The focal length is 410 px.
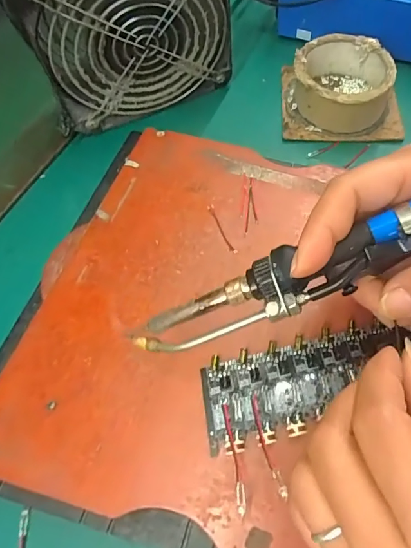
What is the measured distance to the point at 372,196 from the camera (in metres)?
0.167

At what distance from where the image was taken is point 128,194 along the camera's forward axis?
30.2 centimetres

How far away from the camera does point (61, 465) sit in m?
0.244

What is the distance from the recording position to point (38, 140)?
14.86 inches

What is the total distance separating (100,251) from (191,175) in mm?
80

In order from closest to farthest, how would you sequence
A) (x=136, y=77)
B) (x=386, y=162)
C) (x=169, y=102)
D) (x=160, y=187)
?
(x=386, y=162)
(x=160, y=187)
(x=136, y=77)
(x=169, y=102)

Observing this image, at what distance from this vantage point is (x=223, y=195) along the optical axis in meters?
0.290

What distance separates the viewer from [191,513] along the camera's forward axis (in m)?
0.227

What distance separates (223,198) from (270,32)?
240 mm

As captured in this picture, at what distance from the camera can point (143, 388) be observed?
25.1cm

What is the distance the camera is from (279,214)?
0.279 m

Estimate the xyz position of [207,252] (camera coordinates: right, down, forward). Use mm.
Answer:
(3, -17, 275)

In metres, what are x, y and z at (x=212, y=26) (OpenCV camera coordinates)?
(0.004, -0.206, 0.310)

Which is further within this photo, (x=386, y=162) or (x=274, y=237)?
(x=274, y=237)

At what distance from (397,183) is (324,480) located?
0.116 metres

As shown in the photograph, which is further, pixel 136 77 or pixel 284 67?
pixel 284 67

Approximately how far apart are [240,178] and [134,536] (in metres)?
0.210

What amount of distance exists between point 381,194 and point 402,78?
287 millimetres

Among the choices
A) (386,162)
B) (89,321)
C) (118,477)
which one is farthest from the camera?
(89,321)

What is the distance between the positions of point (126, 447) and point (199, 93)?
0.292m

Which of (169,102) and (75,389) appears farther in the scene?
(169,102)

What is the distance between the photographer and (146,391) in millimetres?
251

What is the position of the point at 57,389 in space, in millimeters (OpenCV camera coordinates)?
(-76, 56, 258)
